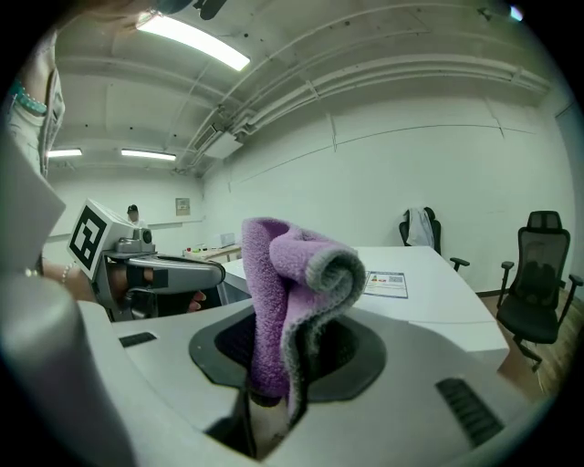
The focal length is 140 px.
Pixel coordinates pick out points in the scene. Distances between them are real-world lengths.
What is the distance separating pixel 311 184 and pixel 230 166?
2.410 meters

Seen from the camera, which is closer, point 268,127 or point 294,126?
point 294,126

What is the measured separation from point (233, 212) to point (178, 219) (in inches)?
83.67

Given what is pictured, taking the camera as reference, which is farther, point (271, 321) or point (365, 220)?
point (365, 220)

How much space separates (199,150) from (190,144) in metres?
0.239

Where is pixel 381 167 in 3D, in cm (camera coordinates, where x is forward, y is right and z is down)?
(143.9, 110.0, -79.3)

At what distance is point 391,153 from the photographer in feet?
4.413

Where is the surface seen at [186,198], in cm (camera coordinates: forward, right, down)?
(376.3, -342.1, -107.7)

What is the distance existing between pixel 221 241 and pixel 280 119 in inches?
101.02

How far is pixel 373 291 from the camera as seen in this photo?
130 millimetres

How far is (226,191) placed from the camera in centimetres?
331.2

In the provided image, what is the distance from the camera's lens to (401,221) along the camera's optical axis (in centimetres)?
137.7

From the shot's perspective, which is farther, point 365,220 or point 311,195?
point 311,195

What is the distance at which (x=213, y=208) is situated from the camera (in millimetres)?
3750

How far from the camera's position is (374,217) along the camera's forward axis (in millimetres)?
1555

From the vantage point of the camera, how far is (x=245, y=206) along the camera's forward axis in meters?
2.887

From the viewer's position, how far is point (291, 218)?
7.374 ft

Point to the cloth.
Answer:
(292, 302)
